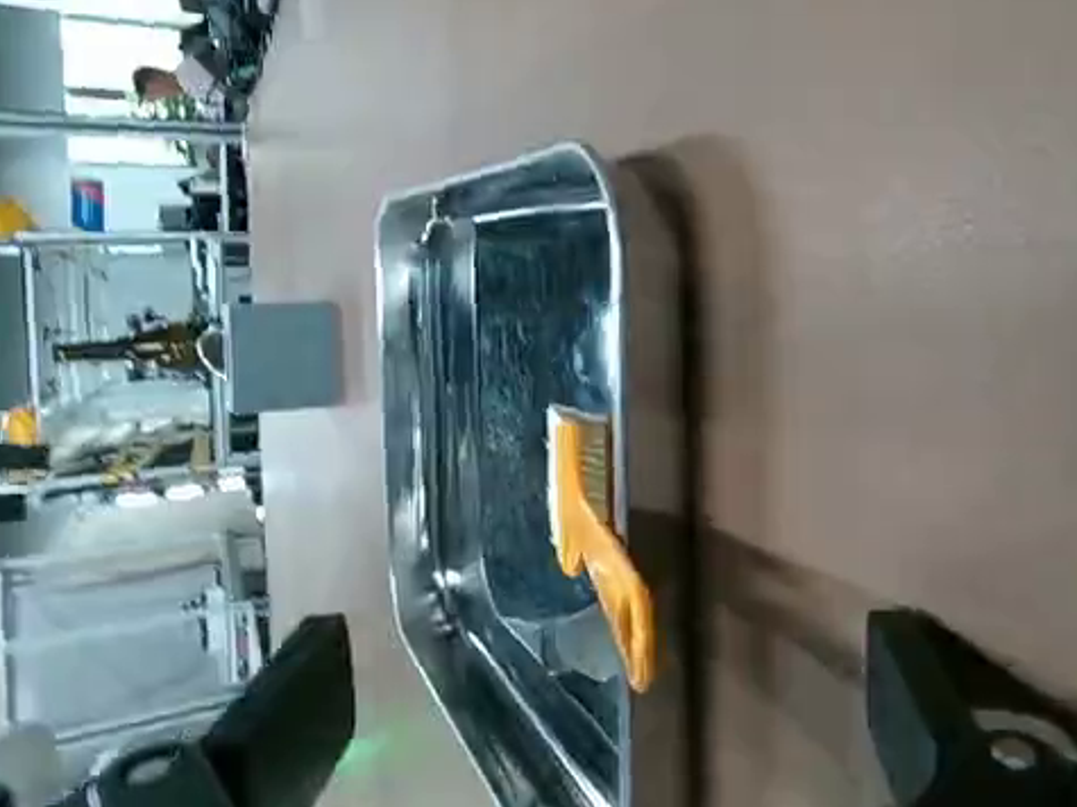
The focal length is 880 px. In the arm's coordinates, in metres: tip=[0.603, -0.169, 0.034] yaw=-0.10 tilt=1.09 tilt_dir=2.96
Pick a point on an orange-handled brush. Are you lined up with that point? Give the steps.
Orange-handled brush: at (595, 545)
Going straight down, the gripper lands at: (627, 612)
Offset right in the image ≈ -0.031 m
Offset up in the image ≈ 0.003 m
Image right, in the arm's axes = (cos(yaw), sin(yaw)) = (cos(-0.10), sin(-0.10)) = (0.995, -0.100)
Image up, in the arm's axes = (-sin(yaw), cos(yaw)) = (0.100, 0.995)
Move = offset right * image right + offset up * image up = -0.031 * (0.995, -0.100) + 0.003 * (0.100, 0.995) = (-0.031, 0.006) m
Goal = tip + move = (0.603, -0.169) + (-0.031, 0.006) = (0.572, -0.163) m
Length of the move = sqrt((-0.031)^2 + 0.006^2) = 0.032 m
Lined up (within 0.02 m)? 0.032 >= 0.02, so no
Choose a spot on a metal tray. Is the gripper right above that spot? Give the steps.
Metal tray: at (422, 440)
Going straight down, the gripper lands at: (627, 612)
Offset right in the image ≈ -0.283 m
Offset up in the image ≈ -0.020 m, after correcting for the viewing angle (in raw pixels, the point is above the landing spot)
Image right, in the arm's axes = (cos(yaw), sin(yaw)) = (cos(-0.10), sin(-0.10)) = (0.995, -0.100)
Image up, in the arm's axes = (-sin(yaw), cos(yaw)) = (0.100, 0.995)
Move = offset right * image right + offset up * image up = -0.283 * (0.995, -0.100) + (-0.020) * (0.100, 0.995) = (-0.284, 0.008) m
Goal = tip + move = (0.603, -0.169) + (-0.284, 0.008) = (0.319, -0.161) m
Length of the move = sqrt((-0.284)^2 + 0.008^2) = 0.284 m
Lined up (within 0.02 m)? 0.284 >= 0.02, so no
